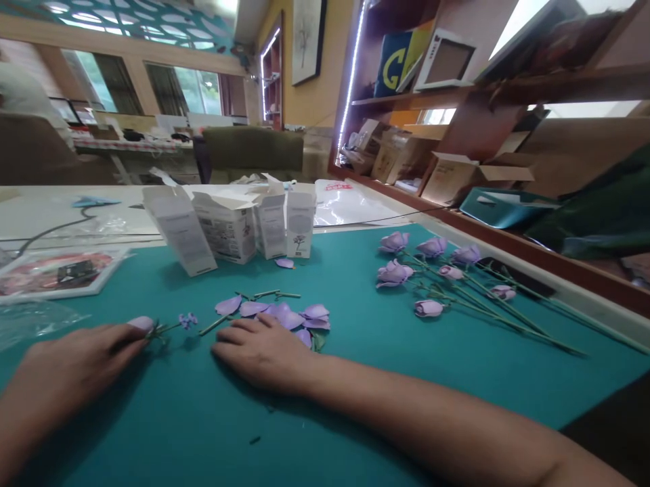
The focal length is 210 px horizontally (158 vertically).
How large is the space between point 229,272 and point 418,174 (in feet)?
3.291

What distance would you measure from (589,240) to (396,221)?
0.480 meters

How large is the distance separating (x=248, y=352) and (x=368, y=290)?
0.272m

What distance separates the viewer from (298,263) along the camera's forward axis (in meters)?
0.517

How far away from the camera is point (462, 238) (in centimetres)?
67.2

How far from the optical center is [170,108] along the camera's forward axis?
5.291 metres

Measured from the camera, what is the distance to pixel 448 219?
0.736 meters

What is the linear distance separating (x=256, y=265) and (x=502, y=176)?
810 mm

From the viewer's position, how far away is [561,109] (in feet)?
6.252

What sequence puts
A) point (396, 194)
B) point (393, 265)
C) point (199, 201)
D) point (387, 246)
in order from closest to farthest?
point (199, 201)
point (393, 265)
point (387, 246)
point (396, 194)

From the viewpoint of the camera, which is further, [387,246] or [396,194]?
[396,194]

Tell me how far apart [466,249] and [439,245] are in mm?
63

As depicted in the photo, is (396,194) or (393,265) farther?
(396,194)

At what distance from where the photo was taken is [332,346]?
31.7cm

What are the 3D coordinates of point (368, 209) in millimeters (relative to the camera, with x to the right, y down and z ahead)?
(192, -197, 936)

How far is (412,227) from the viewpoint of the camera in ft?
2.761

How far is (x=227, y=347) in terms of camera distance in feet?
0.855

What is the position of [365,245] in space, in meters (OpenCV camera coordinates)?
(0.125, 0.006, 0.658)

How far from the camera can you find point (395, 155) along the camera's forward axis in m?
0.944

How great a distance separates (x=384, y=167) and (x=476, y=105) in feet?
1.423

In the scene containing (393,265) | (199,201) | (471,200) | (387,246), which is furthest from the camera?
(471,200)

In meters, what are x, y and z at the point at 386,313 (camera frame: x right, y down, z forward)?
(0.114, 0.171, 0.392)
